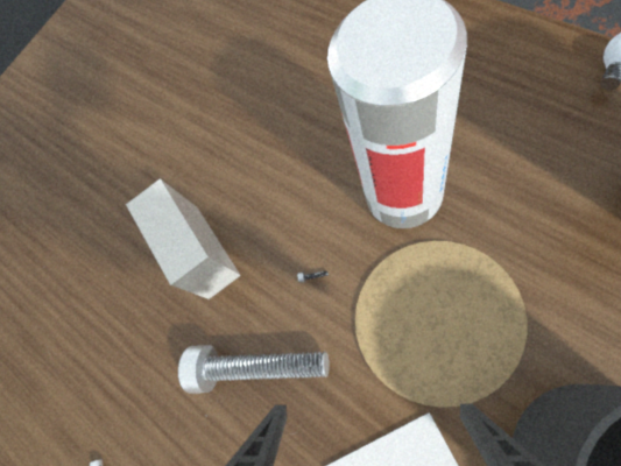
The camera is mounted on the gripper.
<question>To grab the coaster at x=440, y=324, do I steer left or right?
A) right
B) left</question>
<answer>A</answer>
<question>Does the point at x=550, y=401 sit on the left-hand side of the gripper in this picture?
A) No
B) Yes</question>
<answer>A</answer>
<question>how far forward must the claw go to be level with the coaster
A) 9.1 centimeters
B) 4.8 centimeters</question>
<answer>A</answer>
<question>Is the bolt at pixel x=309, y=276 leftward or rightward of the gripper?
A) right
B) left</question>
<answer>B</answer>
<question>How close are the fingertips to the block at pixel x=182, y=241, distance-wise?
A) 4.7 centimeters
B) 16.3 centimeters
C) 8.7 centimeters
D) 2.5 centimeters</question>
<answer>B</answer>
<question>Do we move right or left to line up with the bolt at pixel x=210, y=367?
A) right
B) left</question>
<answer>B</answer>
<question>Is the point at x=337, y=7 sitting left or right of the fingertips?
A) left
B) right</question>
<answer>A</answer>
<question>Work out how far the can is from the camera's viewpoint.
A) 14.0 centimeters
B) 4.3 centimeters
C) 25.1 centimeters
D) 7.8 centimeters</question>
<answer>A</answer>
